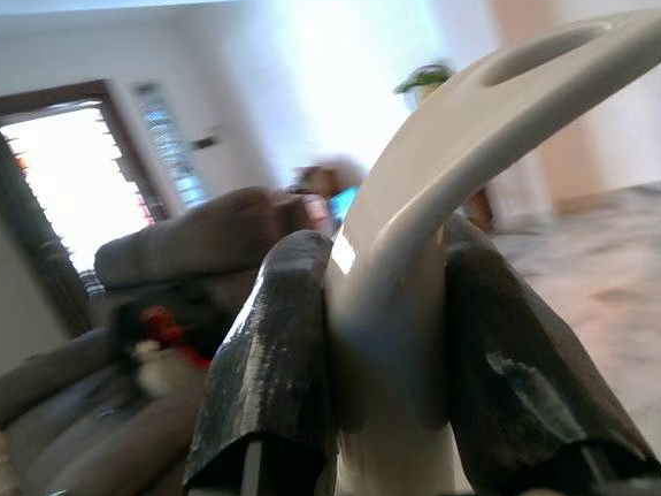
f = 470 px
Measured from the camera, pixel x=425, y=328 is 6.4 cm away.
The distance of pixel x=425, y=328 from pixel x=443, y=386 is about 1.1 cm.
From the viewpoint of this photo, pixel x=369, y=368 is 6.7 cm away.
